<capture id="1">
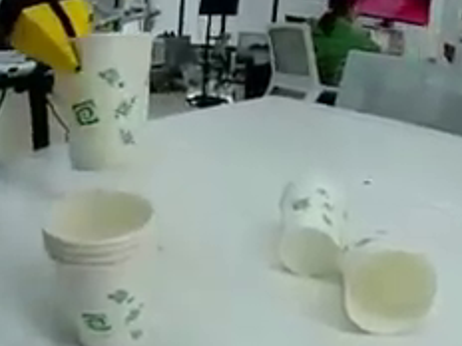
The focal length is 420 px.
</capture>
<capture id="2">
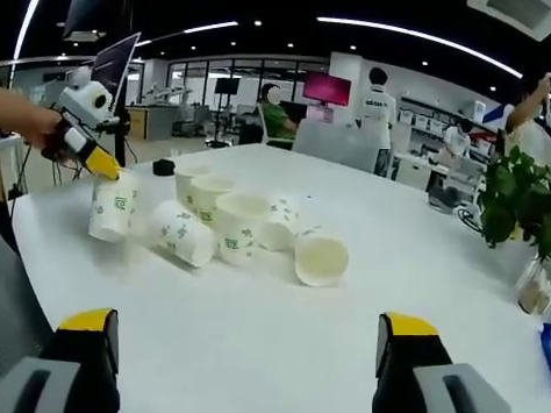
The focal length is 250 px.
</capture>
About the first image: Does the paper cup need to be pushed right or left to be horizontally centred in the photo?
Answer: left
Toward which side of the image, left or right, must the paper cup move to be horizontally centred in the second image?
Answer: right
